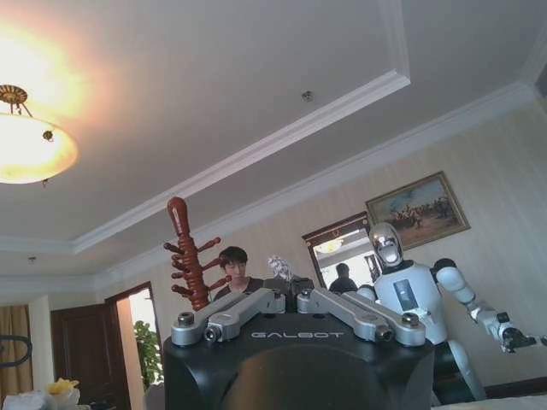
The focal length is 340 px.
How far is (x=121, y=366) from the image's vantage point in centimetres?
474.0

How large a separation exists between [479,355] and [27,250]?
4.508 meters

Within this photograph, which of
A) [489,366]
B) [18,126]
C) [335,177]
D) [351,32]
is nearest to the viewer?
[18,126]

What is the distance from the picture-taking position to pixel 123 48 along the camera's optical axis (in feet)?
5.709

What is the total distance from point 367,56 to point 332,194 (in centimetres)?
166.9

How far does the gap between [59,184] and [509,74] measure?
156.82 inches

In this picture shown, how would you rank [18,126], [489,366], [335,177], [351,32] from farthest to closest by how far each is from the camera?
[335,177] > [489,366] > [351,32] > [18,126]

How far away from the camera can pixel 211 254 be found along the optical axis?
14.113ft

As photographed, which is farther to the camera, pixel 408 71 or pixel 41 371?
pixel 41 371

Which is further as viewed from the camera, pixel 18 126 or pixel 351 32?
pixel 351 32

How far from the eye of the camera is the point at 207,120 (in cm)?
252.3

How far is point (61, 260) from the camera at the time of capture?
4.050m

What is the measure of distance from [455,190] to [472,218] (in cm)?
29.6

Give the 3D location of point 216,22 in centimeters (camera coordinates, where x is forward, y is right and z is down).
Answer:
(175.5, -27.9, -97.9)

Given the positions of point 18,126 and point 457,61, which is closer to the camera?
point 18,126

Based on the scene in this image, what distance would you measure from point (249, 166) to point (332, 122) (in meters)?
0.870

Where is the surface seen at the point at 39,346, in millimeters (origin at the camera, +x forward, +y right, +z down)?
(4234, -2936, 1776)

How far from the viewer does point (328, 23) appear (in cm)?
197.3

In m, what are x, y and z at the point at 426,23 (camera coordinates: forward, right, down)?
(2.021, 0.960, -1.126)

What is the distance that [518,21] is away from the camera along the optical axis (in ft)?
7.454

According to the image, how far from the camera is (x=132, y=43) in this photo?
1.725 meters

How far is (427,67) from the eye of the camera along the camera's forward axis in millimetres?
2466

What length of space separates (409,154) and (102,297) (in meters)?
4.742
